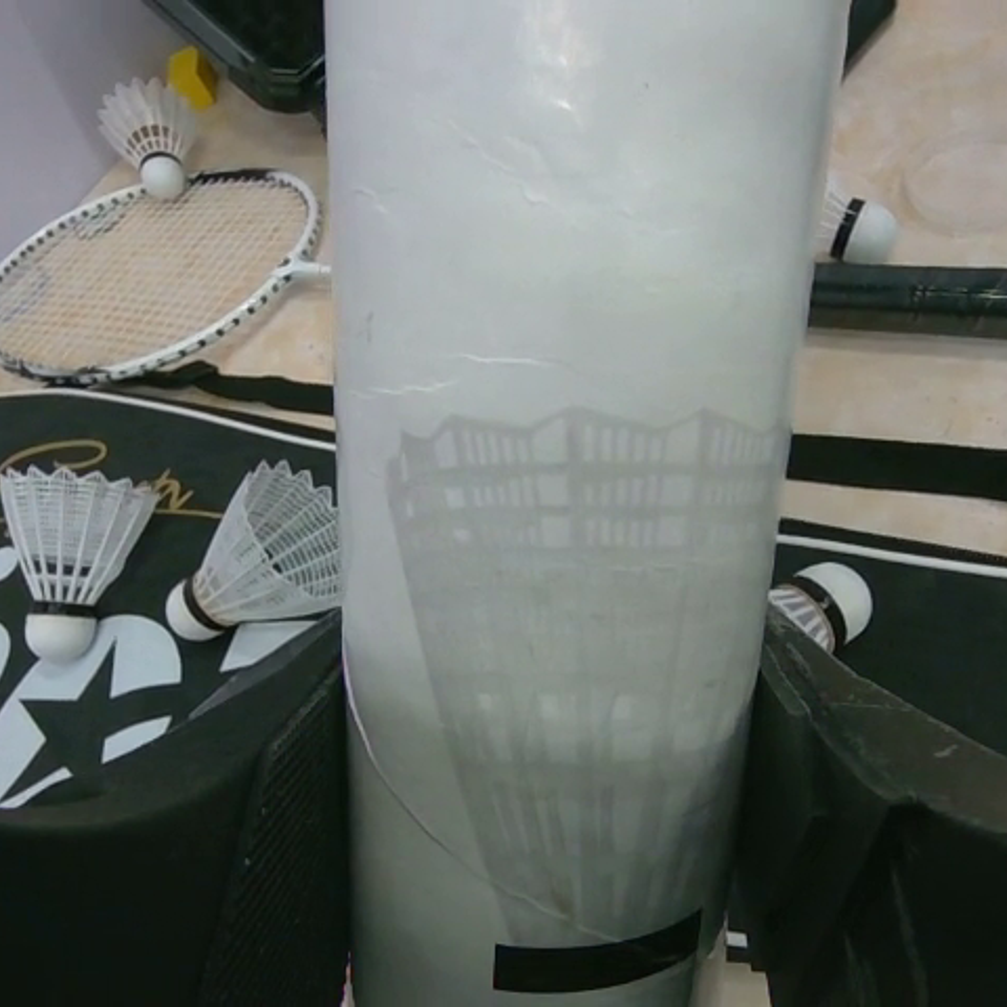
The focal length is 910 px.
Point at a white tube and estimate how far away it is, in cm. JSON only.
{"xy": [582, 141], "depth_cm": 7.8}
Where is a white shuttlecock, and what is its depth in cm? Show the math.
Location: (267, 575)
Edge pixels: (235, 492), (264, 619)
Size in pixels = √((264 − 235)² + (619 − 492)²) = 130 px
Real size ≈ 5.2 cm
Distance = focal length × real size / size in pixels = 910 × 5.2 / 130 = 36.4 cm
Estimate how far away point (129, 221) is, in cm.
61.5
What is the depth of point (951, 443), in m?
0.34
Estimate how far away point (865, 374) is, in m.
0.37
